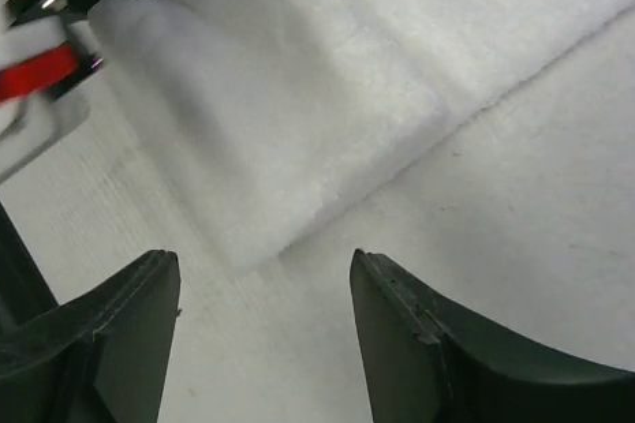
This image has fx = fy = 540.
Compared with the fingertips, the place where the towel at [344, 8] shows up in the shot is higher.
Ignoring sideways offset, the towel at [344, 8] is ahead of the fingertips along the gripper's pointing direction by 0.158 metres.
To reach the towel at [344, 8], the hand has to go right.
